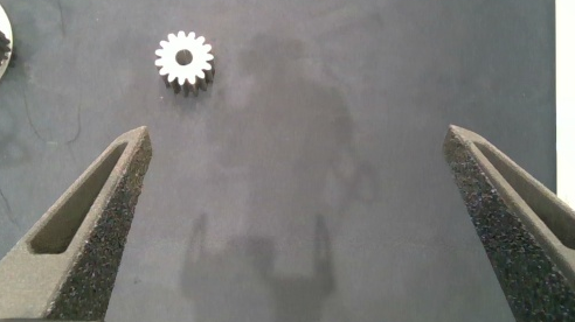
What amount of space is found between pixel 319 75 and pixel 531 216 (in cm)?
30.1

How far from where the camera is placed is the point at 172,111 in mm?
346

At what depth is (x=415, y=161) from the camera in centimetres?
37.1

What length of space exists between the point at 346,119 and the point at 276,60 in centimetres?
8.9

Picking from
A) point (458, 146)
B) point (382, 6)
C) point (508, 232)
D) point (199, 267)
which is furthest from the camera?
point (382, 6)

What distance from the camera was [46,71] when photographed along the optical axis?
336mm

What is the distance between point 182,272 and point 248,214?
0.076 m

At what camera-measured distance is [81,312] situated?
0.075 metres

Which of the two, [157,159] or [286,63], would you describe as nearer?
[157,159]

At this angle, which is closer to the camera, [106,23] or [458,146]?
[458,146]

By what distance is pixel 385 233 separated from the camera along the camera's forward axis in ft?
1.165

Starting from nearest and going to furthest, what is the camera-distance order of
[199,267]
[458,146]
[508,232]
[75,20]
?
[508,232] < [458,146] < [199,267] < [75,20]

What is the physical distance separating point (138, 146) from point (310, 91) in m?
0.272

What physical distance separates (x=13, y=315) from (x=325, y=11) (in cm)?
38.0

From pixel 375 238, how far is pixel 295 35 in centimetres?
21.0

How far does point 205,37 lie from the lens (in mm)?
363

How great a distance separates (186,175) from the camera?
0.339 m

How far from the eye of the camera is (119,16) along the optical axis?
0.355m

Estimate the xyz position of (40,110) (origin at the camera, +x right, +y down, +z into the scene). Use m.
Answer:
(-0.226, -0.046, 0.329)

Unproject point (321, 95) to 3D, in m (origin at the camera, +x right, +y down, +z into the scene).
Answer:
(0.033, -0.064, 0.369)

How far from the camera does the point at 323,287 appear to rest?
1.112ft

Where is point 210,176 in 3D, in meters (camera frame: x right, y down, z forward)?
(-0.070, 0.014, 0.342)

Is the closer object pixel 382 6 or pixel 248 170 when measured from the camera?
pixel 248 170
